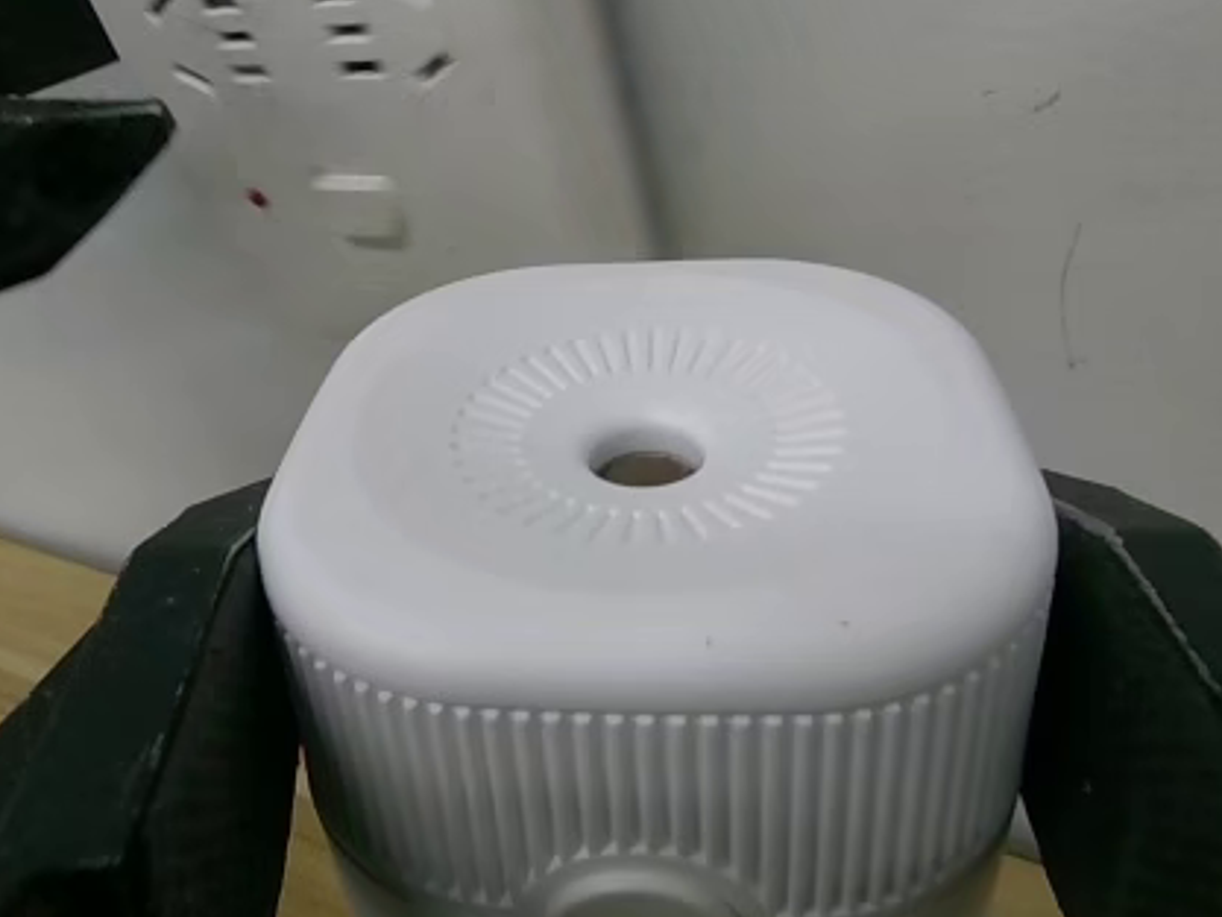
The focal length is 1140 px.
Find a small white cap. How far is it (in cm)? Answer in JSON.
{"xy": [669, 739], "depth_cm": 6.6}
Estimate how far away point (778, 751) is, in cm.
6.5
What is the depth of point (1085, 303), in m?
0.20
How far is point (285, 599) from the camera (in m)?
0.07
